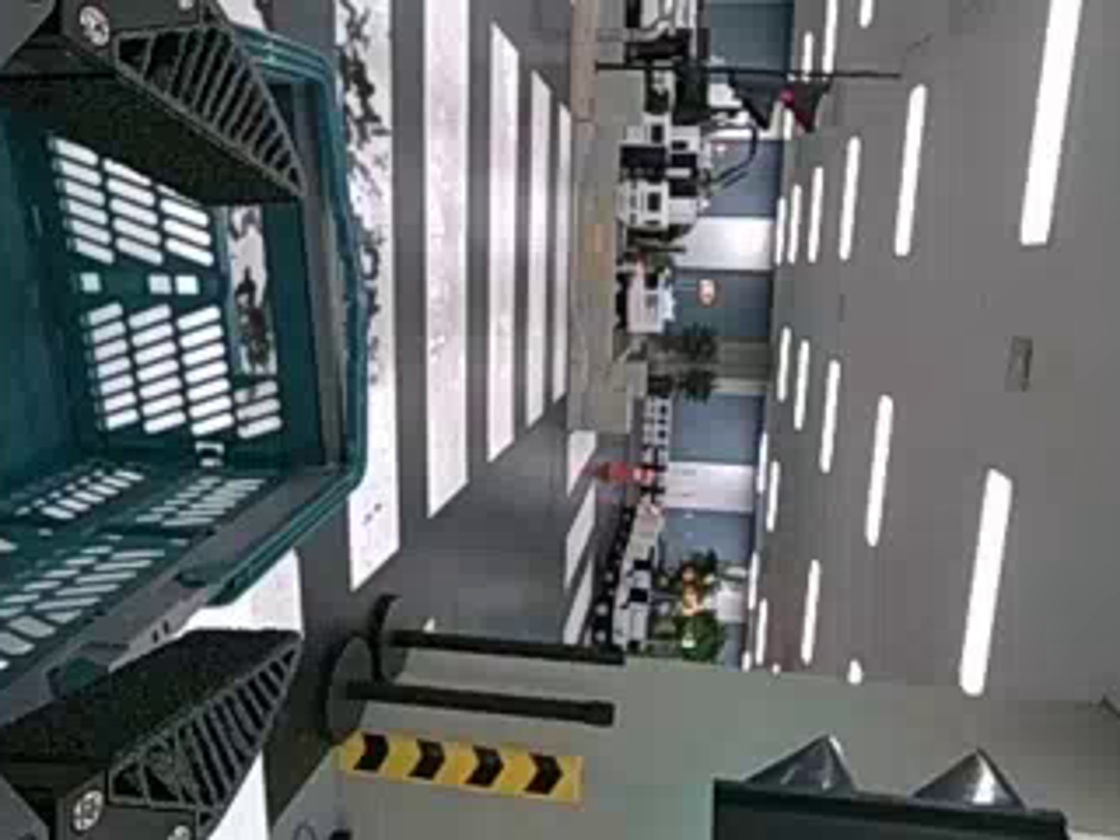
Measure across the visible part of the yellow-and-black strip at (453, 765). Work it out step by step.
Physical size ≈ 79.6 cm
Edge pixels: (337, 751), (580, 781)
Size in pixels = √((580 - 337)² + (781 - 751)²) = 245 px
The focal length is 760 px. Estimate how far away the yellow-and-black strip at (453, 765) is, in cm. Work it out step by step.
Depth = focal length × physical size / size in pixels = 760 × 79.6 / 245 = 246.9 cm
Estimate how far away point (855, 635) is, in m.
6.66
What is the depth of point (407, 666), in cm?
309.6
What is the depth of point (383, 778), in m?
2.45
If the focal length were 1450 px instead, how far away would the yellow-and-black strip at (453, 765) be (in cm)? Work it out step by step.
Depth = focal length × physical size / size in pixels = 1450 × 79.6 / 245 = 471.1 cm
